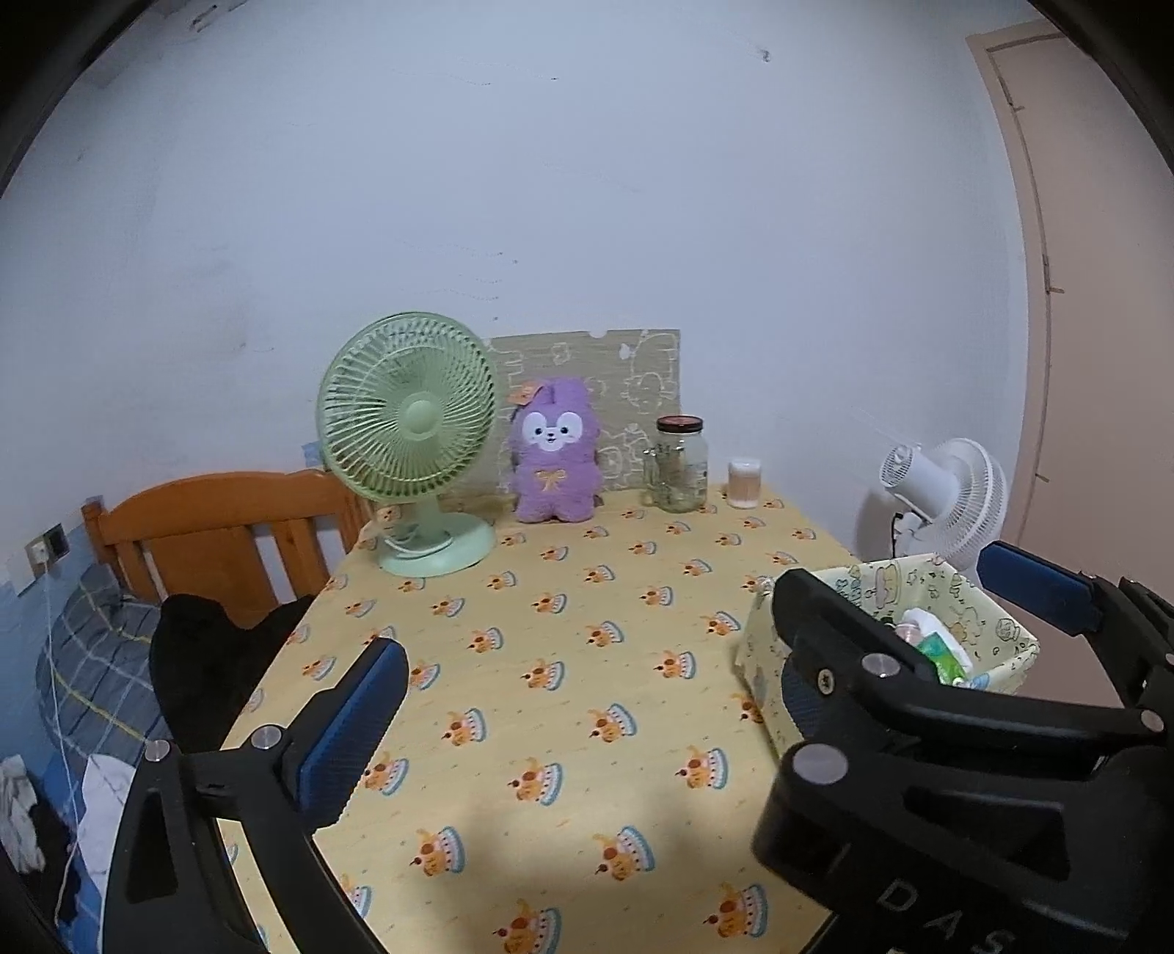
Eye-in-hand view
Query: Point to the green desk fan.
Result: [412, 426]
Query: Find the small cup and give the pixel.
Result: [743, 483]
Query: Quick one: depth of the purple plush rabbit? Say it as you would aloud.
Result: Twenty-six inches
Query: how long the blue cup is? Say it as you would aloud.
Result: Can't see any blue cup
